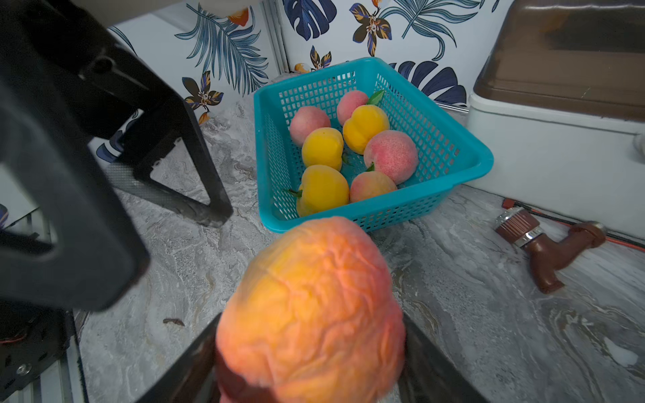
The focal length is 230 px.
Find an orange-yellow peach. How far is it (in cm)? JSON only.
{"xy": [310, 339], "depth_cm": 7.1}
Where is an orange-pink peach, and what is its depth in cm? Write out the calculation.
Position in the image: (390, 150)
Endpoints: (370, 140), (416, 168)
Span in pixels = √((416 − 370)² + (168 − 140)²) = 54 px
True span ≈ 7.8 cm
Distance from the camera = focal length × true span / span in pixels = 230 × 7.8 / 54 = 33.2 cm
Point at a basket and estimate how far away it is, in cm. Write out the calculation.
Position in the image: (455, 160)
Endpoints: (257, 174), (454, 120)
Span in pixels = √((454 − 257)² + (174 − 120)²) = 204 px
True span ≈ 26.1 cm
Distance from the camera = focal length × true span / span in pixels = 230 × 26.1 / 204 = 29.4 cm
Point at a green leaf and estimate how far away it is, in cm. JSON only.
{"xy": [377, 97], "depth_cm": 41.6}
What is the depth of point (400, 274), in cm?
28.4
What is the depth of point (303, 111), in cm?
43.0
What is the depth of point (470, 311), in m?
0.247
